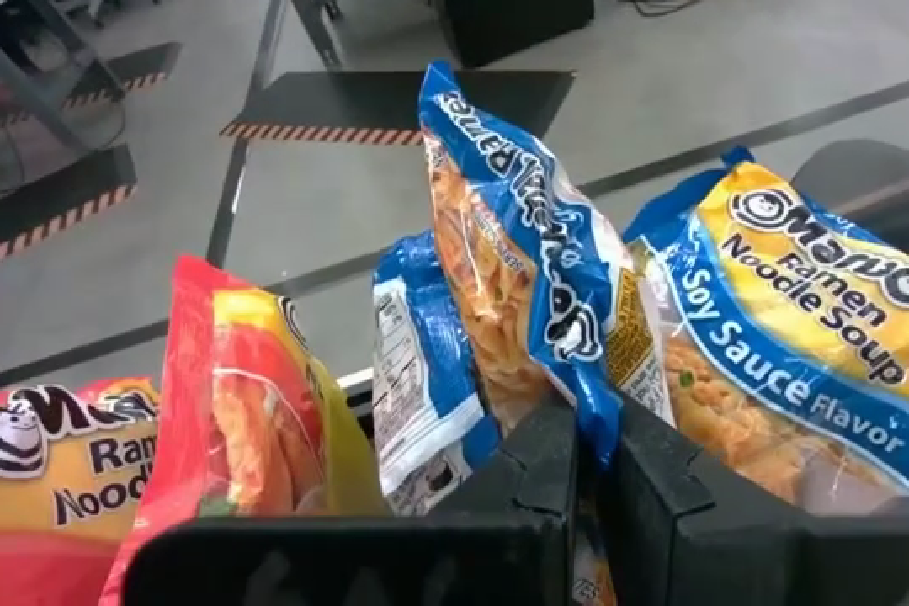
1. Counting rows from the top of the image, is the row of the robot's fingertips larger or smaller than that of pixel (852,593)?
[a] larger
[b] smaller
[b] smaller
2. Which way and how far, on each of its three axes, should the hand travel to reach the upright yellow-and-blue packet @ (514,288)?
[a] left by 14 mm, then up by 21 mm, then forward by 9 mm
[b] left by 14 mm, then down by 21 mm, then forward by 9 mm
[a] left by 14 mm, then up by 21 mm, then forward by 9 mm
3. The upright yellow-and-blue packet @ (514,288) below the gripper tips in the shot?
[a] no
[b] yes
[a] no
